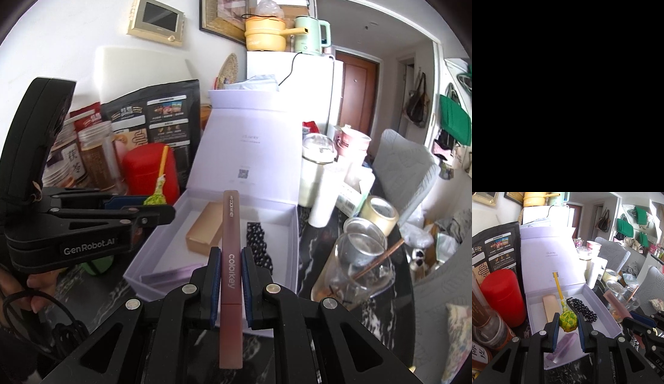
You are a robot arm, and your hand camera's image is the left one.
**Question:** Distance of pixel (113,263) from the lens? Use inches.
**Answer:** 10.6

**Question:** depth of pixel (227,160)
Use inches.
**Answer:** 14.9

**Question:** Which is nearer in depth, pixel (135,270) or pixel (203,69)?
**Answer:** pixel (135,270)

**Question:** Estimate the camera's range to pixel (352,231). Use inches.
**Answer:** 12.1

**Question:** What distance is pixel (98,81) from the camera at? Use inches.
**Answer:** 11.7

